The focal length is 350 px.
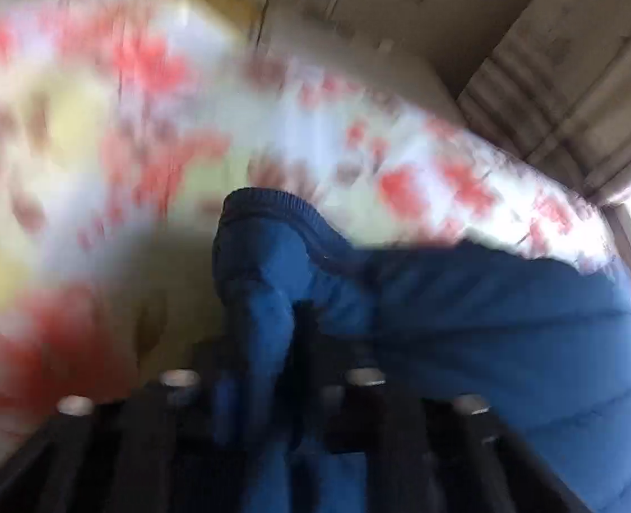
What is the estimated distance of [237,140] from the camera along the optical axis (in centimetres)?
20.8

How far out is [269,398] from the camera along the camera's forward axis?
0.304ft

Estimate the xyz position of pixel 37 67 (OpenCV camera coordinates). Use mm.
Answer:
(-153, -104, 124)

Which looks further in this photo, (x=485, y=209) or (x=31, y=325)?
(x=485, y=209)

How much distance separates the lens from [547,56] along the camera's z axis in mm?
632

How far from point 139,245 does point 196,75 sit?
0.148 m

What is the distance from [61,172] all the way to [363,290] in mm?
159

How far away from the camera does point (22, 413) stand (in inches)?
3.44

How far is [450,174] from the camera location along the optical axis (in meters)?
0.298

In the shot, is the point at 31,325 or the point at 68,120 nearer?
the point at 31,325

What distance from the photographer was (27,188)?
11.3cm

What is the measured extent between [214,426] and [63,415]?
37mm

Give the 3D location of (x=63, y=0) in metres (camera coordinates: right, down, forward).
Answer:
(-0.174, -0.181, 0.145)

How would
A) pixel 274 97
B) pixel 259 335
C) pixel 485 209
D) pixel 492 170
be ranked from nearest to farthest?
1. pixel 259 335
2. pixel 274 97
3. pixel 485 209
4. pixel 492 170

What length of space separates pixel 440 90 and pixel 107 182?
3.071 feet

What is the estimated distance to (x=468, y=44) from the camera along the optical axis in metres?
0.925

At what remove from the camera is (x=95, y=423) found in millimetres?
61

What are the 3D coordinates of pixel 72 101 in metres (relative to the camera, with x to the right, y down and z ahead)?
(-0.130, -0.083, 0.140)

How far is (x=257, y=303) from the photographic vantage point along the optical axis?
105mm

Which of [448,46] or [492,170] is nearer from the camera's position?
[492,170]

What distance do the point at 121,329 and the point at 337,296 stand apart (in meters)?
0.098

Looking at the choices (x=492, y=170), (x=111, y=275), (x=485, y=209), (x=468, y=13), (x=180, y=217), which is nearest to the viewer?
(x=111, y=275)

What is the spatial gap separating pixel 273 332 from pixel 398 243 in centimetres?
14.0
